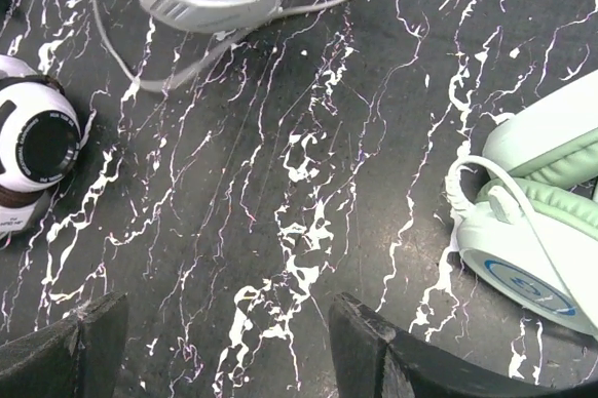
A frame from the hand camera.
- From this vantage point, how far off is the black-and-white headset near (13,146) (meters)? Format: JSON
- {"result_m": 0.364}
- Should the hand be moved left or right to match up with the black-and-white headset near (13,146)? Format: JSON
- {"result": "left"}
